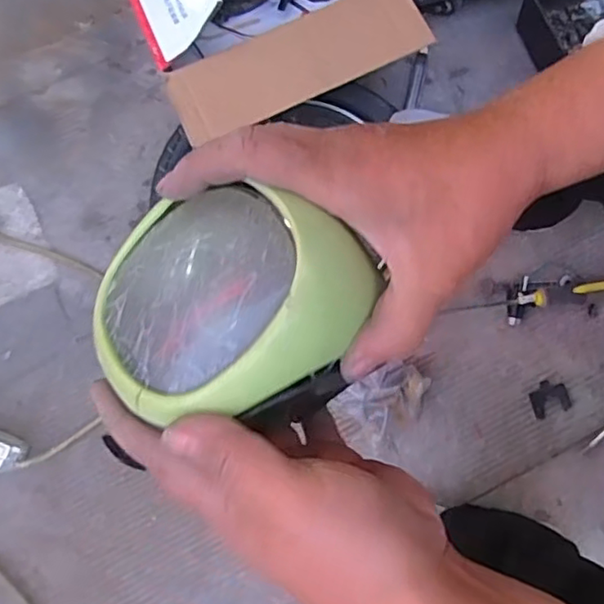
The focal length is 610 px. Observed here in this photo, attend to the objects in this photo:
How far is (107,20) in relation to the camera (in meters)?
0.898

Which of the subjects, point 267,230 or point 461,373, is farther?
point 461,373

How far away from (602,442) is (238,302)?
0.676 m

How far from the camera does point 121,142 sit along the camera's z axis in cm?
86.5

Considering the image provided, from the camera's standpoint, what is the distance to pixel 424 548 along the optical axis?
0.229 m

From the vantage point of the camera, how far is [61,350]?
84.0cm

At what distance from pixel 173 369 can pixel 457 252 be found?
125 millimetres

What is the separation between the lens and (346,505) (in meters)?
0.225

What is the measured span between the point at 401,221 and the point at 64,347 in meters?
0.691

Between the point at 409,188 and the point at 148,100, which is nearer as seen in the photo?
the point at 409,188

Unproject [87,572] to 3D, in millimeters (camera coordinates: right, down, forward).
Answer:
(-264, 336, 827)

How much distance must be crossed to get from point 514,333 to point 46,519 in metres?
0.650

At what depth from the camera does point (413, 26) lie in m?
0.697

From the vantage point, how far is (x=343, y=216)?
25.4 cm

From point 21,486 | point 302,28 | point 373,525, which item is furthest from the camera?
point 21,486

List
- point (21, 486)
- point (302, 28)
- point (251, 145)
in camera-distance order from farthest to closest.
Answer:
point (21, 486), point (302, 28), point (251, 145)

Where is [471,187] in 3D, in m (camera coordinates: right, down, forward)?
(0.072, -0.048, 0.247)

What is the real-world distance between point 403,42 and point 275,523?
0.629 metres

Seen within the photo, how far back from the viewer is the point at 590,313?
29.85 inches

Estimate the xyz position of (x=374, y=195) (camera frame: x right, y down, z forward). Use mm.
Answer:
(31, -45, 249)

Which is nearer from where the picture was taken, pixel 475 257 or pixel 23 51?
pixel 475 257

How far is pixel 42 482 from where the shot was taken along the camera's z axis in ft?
2.794

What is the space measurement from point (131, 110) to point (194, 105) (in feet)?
0.628
